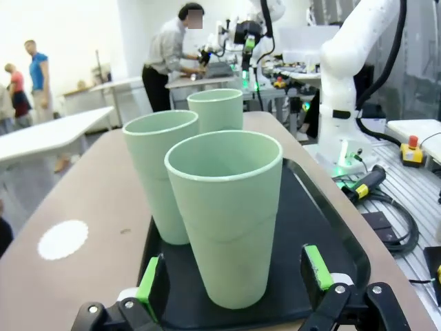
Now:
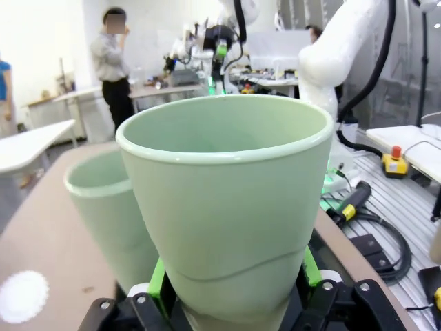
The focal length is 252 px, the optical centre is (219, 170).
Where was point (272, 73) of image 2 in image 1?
[304, 67]
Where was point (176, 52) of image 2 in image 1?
[211, 45]
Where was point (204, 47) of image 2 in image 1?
[236, 41]
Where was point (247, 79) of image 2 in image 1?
[280, 72]
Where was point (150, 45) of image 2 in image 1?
[185, 39]
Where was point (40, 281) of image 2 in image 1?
[82, 227]
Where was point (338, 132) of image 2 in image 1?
[357, 119]
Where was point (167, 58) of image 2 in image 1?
[202, 51]
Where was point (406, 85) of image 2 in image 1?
[435, 83]
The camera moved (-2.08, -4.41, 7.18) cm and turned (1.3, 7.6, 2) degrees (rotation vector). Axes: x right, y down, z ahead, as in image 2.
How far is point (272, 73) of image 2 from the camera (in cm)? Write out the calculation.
Same point in image 1: (304, 67)
Lens distortion: too large to triangulate
Depth ~ 213.4 cm
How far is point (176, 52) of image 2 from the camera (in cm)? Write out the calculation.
Same point in image 1: (211, 45)
Lens distortion: too large to triangulate
Depth ~ 191.2 cm
